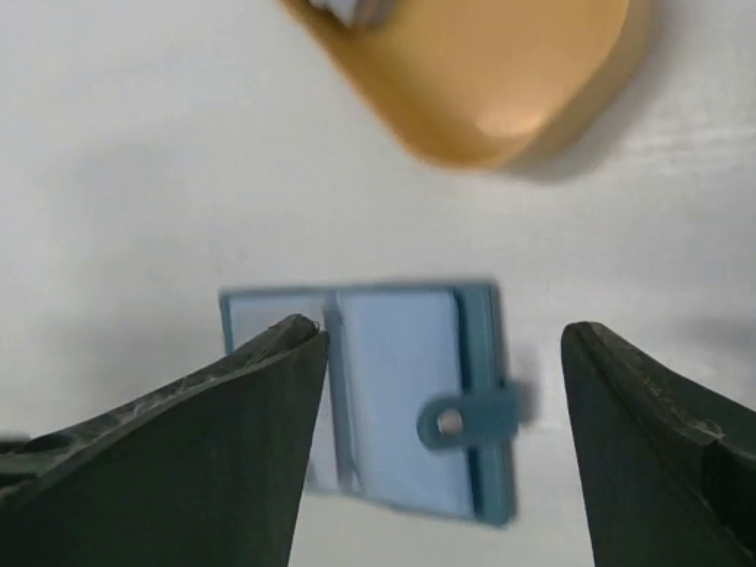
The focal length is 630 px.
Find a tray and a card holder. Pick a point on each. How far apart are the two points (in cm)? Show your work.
Tray: pixel (506, 49), depth ≈ 25.0 cm
Card holder: pixel (412, 347), depth ≈ 26.9 cm
Offset across the image ≈ 12.7 cm
Depth offset = 26.9 - 25.0 = 1.9 cm
Straight-line distance = sqrt(offset across the image^2 + depth offset^2) = sqrt(12.7^2 + 1.9^2) = 12.8 cm
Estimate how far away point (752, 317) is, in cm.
21.6
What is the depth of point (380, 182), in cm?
28.4
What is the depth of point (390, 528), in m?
0.30
